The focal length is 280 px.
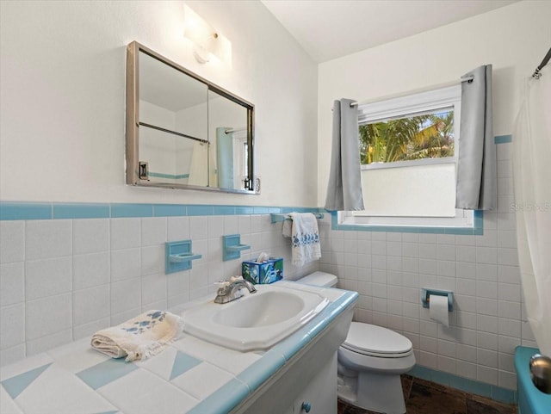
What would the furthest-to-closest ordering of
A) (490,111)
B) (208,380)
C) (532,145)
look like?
(490,111), (532,145), (208,380)

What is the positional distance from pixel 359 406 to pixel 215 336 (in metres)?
1.29

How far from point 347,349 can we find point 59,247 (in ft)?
4.86

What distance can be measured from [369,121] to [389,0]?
2.59 ft

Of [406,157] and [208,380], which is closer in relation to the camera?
[208,380]

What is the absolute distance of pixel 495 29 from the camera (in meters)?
1.73

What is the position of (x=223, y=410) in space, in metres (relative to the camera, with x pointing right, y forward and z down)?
(-0.10, 0.54, 0.39)

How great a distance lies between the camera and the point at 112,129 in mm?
956

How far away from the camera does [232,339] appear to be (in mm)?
789

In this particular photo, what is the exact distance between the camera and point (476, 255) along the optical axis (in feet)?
5.75

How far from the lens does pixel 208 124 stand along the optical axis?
4.27 feet

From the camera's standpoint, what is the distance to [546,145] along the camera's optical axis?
4.16 feet

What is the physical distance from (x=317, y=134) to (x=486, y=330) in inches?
70.9

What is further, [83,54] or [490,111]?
[490,111]

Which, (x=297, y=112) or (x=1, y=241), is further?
(x=297, y=112)

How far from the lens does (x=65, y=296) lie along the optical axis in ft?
2.68

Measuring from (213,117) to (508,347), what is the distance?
7.03 feet

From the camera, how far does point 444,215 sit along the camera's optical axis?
1.92m

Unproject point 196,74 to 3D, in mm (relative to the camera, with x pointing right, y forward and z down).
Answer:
(-354, 1246, -596)

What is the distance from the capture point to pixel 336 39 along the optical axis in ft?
6.66

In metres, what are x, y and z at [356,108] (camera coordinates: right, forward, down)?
(0.63, 2.13, -0.76)

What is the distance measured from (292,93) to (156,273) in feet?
5.05

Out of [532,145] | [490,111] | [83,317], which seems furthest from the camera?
[490,111]
